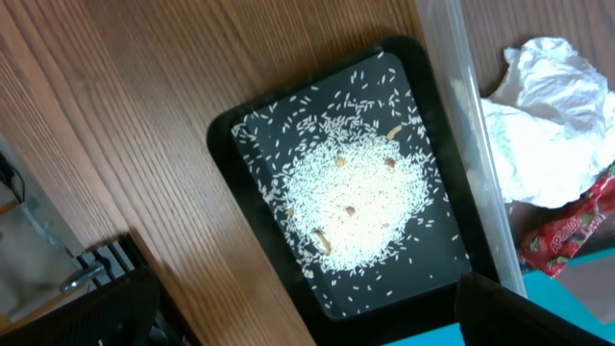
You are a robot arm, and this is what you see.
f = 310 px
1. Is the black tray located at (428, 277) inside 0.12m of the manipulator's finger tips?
no
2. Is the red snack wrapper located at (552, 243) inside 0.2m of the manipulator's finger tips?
no
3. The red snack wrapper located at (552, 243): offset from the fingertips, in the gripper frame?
right: 0.214m, then down: 0.102m, then forward: 0.146m
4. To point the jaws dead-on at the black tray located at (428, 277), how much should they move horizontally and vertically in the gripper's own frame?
right: 0.128m, then down: 0.174m
